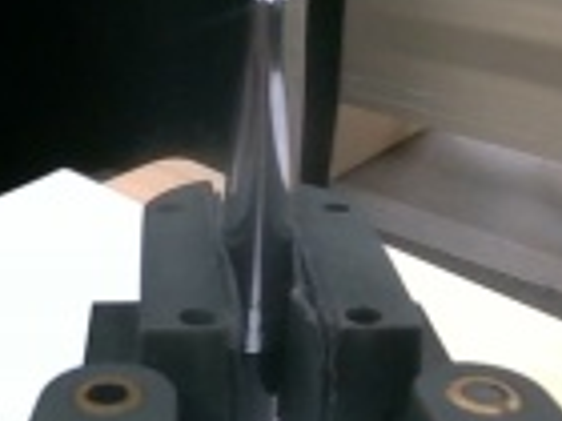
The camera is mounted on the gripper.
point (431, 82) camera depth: 170 centimeters
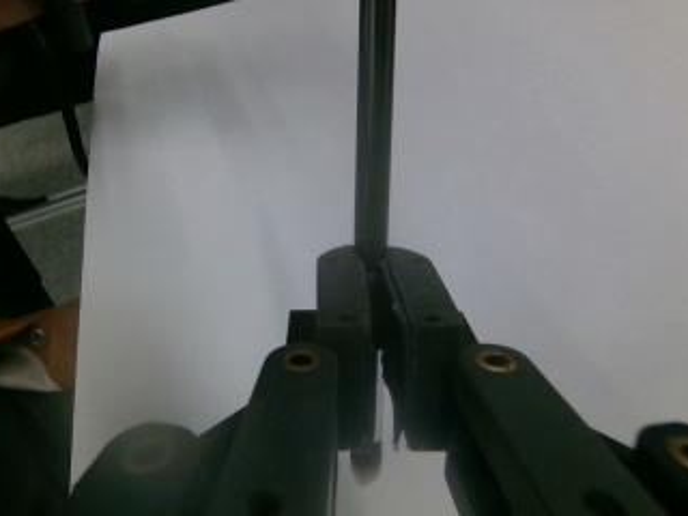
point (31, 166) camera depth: 139 centimeters
